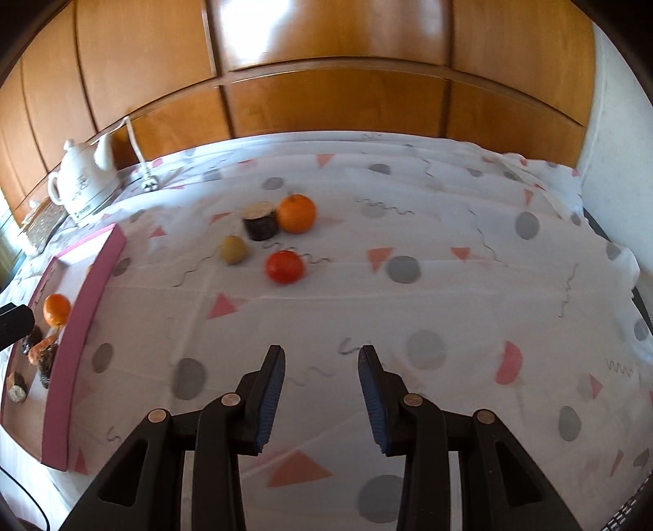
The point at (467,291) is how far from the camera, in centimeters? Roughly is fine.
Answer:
Its depth is about 18 cm.
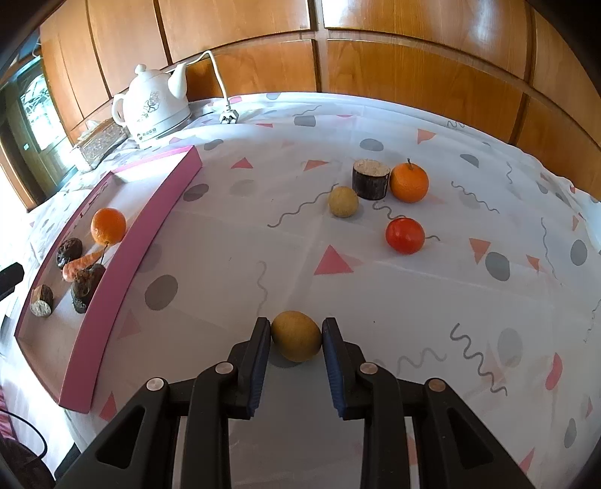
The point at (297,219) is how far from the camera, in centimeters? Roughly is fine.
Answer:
Its depth is about 19 cm.
